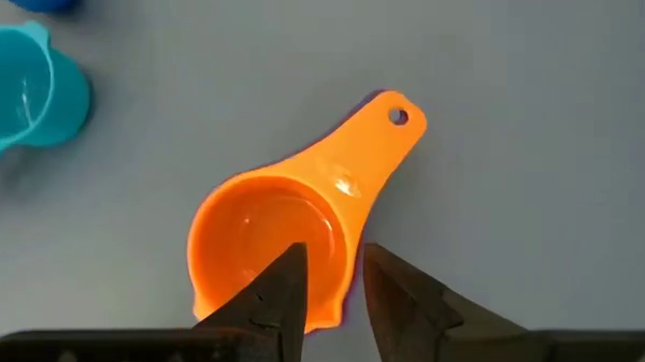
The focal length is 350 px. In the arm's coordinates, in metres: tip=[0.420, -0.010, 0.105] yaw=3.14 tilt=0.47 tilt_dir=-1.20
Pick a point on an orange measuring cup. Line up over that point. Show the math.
Orange measuring cup: pixel (238, 235)
Spot straight below the gripper: (345, 249)
Gap right in the image ≈ -0.060 m
Gap up in the image ≈ 0.006 m
Image right, in the arm's axes = (cos(yaw), sin(yaw)) = (cos(3.14), sin(3.14)) = (-1.000, 0.002)
Image up, in the arm's axes = (-sin(yaw), cos(yaw)) = (-0.002, -1.000)
Move = gap right × image right + gap up × image up = -0.060 × (-1.000, 0.002) + 0.006 × (-0.002, -1.000) = (0.060, -0.006) m
New position = tip + move = (0.420, -0.010) + (0.060, -0.006) = (0.480, -0.016) m
Length of the move = √(0.060² + (-0.006)²) = 0.060 m
Lined up before moving (within 0.02 m)? 0.060 ≥ 0.02, so no
